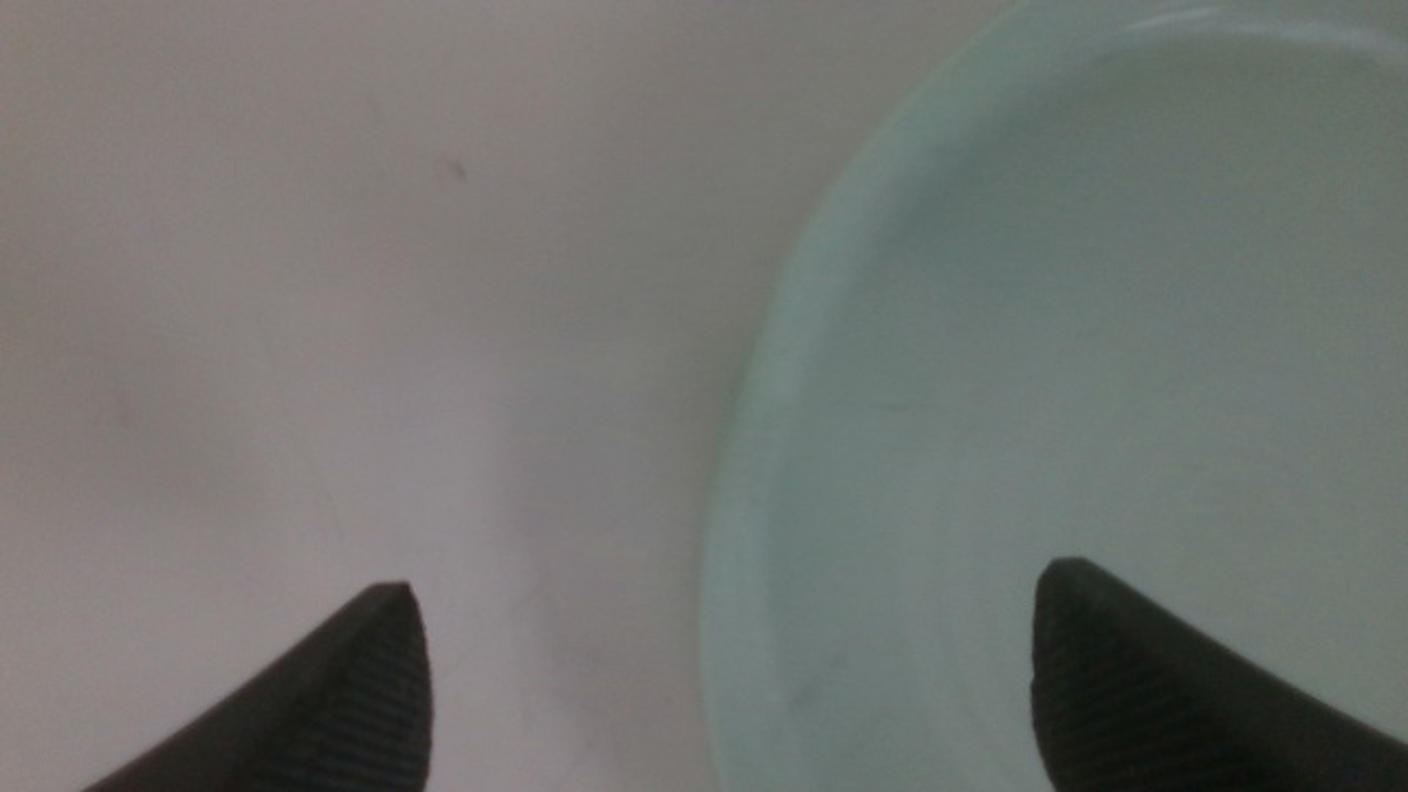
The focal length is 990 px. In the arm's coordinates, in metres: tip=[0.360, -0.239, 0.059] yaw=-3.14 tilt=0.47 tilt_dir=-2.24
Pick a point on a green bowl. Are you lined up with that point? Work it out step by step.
Green bowl: pixel (1057, 331)
Where the gripper would land: (663, 600)
Offset right in the picture ~ 0.068 m
Offset up in the picture ~ 0.041 m
Picture right, in the arm's axes = (cos(yaw), sin(yaw)) = (cos(-3.14), sin(-3.14)) = (-1.000, -0.002)
Picture up, in the arm's axes = (-sin(yaw), cos(yaw)) = (0.002, -1.000)
Move = offset right * picture right + offset up * picture up = 0.068 * (-1.000, -0.002) + 0.041 * (0.002, -1.000) = (-0.068, -0.041) m
New position = tip + move = (0.360, -0.239) + (-0.068, -0.041) = (0.292, -0.280) m
Length of the move = sqrt((-0.068)**2 + (-0.041)**2) = 0.079 m
Lined up (within 0.02 m)? 0.079 >= 0.02, so no
